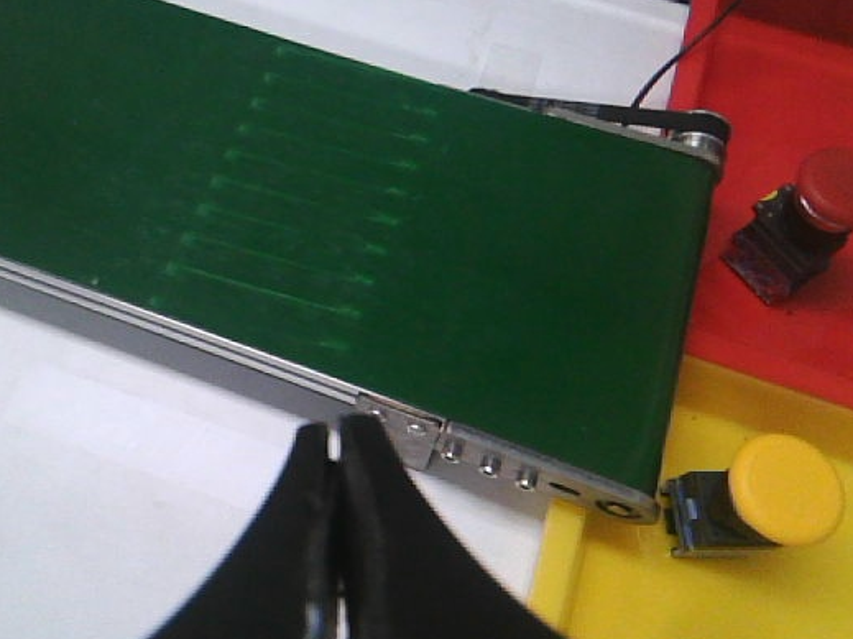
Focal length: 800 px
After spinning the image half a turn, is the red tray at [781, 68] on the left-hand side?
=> yes
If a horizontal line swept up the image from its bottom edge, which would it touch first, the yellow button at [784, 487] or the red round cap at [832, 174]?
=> the yellow button
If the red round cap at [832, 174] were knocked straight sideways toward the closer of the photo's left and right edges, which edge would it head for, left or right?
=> right
